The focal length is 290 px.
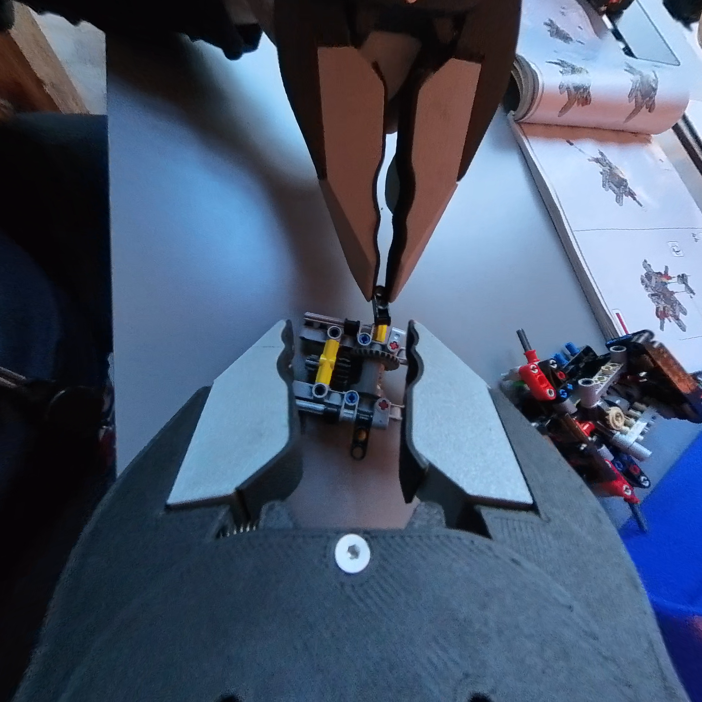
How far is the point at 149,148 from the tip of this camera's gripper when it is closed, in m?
0.177

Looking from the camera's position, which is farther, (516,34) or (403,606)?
(516,34)

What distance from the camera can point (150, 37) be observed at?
0.699 ft

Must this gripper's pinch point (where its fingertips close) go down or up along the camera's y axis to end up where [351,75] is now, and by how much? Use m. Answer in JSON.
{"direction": "up", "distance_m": 0.088}

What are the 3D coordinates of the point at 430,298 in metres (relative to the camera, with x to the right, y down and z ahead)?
(0.055, -0.036, 0.203)

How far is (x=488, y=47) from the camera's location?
0.112m

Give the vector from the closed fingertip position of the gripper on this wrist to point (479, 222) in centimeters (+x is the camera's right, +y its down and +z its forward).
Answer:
(10.3, -8.9, 8.3)

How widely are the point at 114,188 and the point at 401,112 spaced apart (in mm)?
170

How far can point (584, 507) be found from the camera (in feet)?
0.200

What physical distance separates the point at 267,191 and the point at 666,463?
0.335m

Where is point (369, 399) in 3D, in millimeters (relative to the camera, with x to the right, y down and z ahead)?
(9, 25, 151)

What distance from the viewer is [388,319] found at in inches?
6.24

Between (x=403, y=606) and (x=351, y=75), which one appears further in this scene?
(x=351, y=75)

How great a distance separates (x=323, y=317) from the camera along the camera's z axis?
0.536 ft

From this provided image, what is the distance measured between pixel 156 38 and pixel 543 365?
0.353 m

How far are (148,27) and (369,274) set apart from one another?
9.69 inches

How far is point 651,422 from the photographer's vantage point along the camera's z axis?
0.171 m

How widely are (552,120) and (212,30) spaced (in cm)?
29.5

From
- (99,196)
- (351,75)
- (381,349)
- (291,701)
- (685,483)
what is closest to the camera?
(291,701)

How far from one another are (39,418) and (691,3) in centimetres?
290.7

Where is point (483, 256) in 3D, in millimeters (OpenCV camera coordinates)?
(102, -72, 226)

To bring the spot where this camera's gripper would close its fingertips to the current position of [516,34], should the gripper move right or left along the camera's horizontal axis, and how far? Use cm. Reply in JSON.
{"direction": "right", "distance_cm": 6.3}

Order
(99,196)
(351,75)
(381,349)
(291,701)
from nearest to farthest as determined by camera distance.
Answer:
(291,701) → (351,75) → (381,349) → (99,196)

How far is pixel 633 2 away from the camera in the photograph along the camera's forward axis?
446 millimetres

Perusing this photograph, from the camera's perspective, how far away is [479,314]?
0.684 feet

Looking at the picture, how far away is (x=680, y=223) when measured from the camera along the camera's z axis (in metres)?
0.290

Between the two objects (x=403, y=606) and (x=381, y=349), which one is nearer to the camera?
(x=403, y=606)
